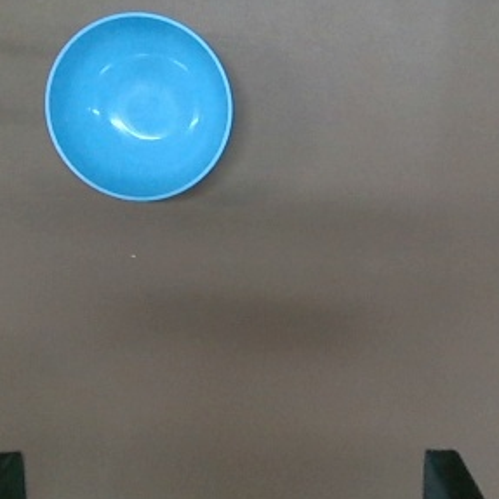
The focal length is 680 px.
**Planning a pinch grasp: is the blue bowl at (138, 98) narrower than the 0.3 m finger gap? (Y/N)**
Y

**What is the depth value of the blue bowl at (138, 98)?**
52.0 cm

